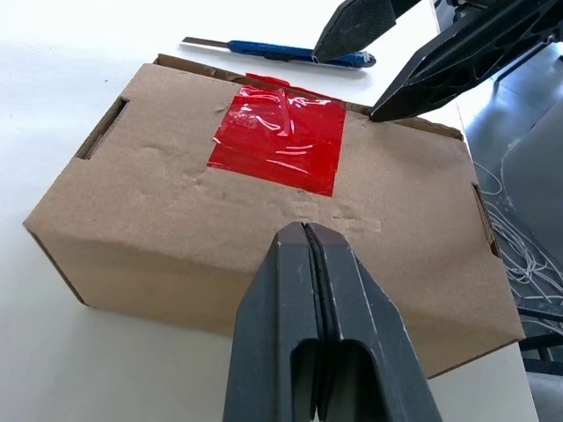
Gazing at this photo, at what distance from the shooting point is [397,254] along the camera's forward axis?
115 millimetres

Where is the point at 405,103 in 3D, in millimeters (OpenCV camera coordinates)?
(50, -44, 138)

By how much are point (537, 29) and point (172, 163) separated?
13.9 centimetres

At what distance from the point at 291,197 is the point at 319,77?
0.585ft

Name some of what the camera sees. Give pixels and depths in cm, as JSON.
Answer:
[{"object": "blue cutter", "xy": [280, 53], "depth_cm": 27.5}]

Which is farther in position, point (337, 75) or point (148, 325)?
point (337, 75)

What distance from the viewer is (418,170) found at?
0.148 meters

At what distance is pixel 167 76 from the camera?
0.491ft

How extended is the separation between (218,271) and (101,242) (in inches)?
1.38

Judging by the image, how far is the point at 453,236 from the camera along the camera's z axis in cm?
12.6

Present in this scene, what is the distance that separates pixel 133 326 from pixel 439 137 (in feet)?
0.509

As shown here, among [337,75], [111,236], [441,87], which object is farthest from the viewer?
[337,75]

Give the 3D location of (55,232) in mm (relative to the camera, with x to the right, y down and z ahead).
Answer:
(-65, 6, 99)

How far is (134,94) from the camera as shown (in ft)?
0.456

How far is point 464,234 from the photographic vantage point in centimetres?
12.8

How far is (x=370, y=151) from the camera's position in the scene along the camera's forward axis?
148mm

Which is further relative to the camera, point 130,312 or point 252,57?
point 252,57

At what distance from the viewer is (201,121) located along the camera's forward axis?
0.447 ft
